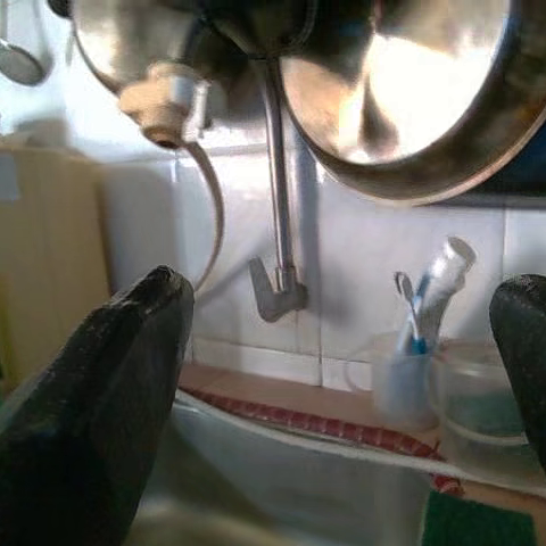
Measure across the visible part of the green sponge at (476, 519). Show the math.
Physical size ~ 6.6 cm
Opposite edges: (425, 519), (531, 519)
Apparent size = 531 - 425 = 106 px
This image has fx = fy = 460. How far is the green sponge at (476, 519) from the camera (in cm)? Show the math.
Distance from the camera = focal length * physical size / apparent size = 460 * 6.6 / 106 = 28.6 cm
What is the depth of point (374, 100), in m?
0.385
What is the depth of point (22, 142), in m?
0.652
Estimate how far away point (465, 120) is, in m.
0.342
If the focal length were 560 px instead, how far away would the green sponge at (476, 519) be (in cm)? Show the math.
Distance from the camera = focal length * physical size / apparent size = 560 * 6.6 / 106 = 34.9 cm
